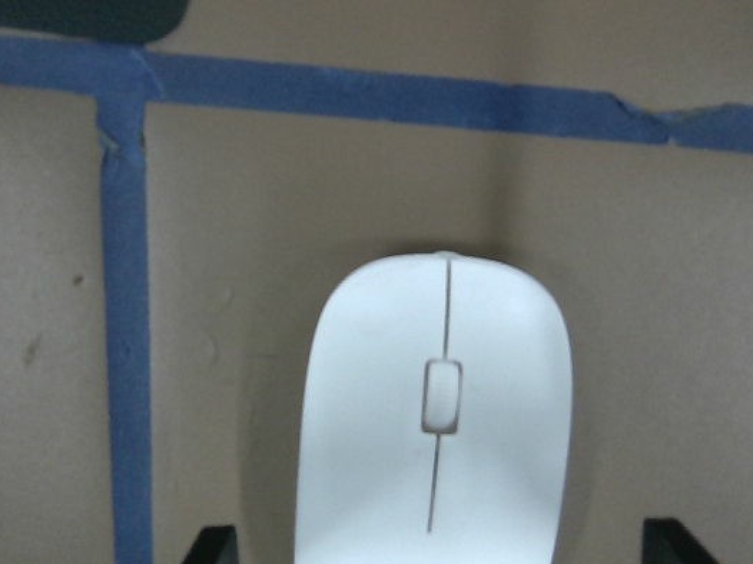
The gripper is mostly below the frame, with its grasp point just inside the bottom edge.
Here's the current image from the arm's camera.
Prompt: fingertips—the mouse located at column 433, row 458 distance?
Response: Approximately 1.1 in.

